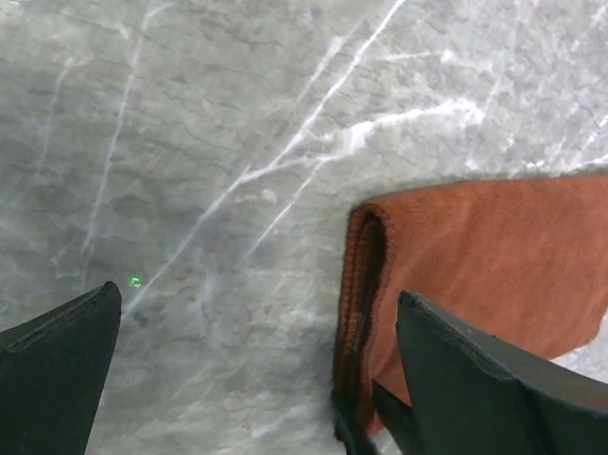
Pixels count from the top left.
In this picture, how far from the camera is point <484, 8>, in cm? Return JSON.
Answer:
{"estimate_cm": 26.3}
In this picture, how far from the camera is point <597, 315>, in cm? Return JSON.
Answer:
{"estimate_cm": 44.6}
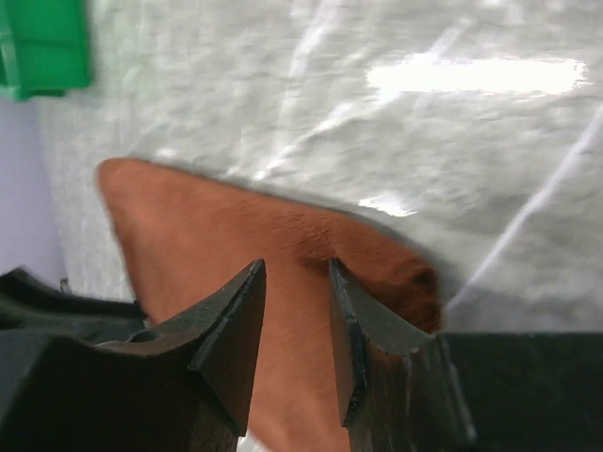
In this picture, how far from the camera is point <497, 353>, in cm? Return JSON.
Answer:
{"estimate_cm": 3.3}
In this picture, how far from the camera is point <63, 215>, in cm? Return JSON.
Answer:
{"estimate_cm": 58.3}
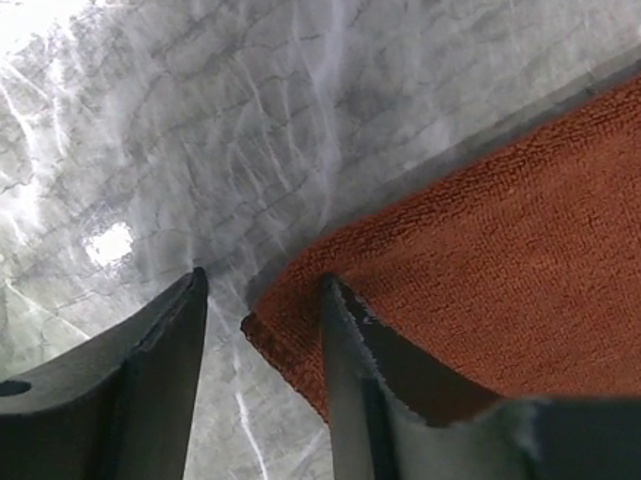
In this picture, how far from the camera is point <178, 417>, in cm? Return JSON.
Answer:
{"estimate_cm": 11.3}
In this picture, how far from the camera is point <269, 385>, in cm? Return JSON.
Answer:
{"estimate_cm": 17.3}
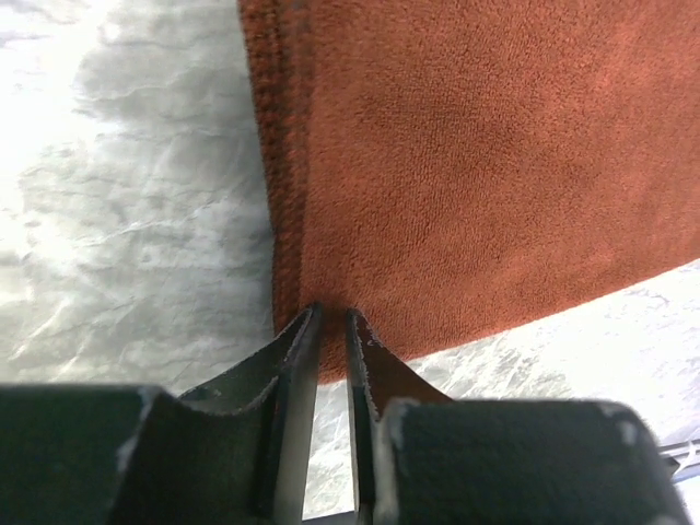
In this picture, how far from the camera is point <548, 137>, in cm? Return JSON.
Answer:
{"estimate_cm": 15.5}
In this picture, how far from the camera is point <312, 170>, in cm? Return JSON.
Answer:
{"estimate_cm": 12.7}
